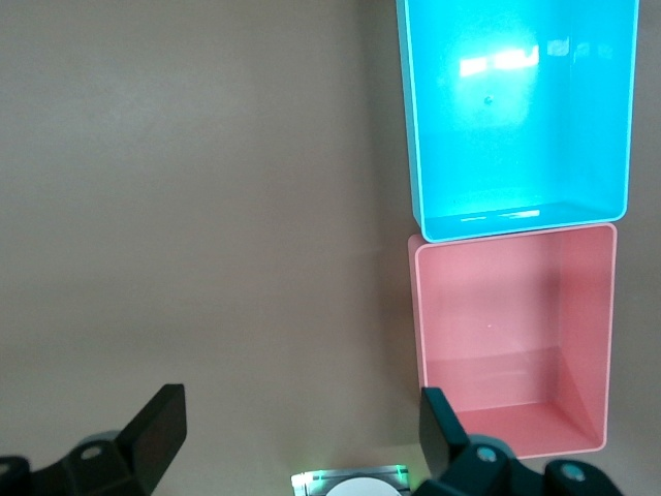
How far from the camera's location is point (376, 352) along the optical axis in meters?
0.61

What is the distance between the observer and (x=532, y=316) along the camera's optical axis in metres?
0.60

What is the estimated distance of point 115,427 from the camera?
634mm

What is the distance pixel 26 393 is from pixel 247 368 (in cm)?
34.9

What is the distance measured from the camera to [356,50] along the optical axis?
1.667 feet

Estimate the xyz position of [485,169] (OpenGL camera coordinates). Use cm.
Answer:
(21.2, 11.0, -55.2)

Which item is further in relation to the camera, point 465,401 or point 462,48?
point 465,401

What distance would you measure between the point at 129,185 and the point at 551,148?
1.905 feet

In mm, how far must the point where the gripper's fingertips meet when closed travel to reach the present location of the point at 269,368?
474

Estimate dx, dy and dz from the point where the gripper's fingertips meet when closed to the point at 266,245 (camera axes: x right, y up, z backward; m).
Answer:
(-0.083, 0.066, -0.403)

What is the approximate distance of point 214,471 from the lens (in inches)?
25.85

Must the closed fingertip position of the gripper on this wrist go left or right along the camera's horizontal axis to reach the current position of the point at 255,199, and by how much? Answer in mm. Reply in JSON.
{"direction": "left", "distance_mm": 96}

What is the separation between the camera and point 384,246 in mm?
570

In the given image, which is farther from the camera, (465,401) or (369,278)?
(465,401)

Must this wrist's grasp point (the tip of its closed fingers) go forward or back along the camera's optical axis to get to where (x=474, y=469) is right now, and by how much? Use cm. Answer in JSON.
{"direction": "back", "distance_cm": 6.5}

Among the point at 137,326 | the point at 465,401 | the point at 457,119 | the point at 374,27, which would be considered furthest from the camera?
the point at 465,401

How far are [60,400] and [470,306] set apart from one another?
2.140 feet

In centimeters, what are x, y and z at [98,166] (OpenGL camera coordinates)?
(-31.8, 11.2, -53.9)

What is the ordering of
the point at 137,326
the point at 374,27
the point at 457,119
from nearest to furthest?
the point at 374,27
the point at 457,119
the point at 137,326

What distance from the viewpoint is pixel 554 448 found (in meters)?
0.56

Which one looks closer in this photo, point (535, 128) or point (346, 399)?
point (535, 128)

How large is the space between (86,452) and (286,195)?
1.523ft

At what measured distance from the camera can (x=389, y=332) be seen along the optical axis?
60.1 cm

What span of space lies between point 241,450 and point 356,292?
1.074 ft

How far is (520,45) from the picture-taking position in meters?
0.51

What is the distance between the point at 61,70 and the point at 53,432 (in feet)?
1.79

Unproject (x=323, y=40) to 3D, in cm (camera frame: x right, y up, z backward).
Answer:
(-1.2, 26.5, -50.5)
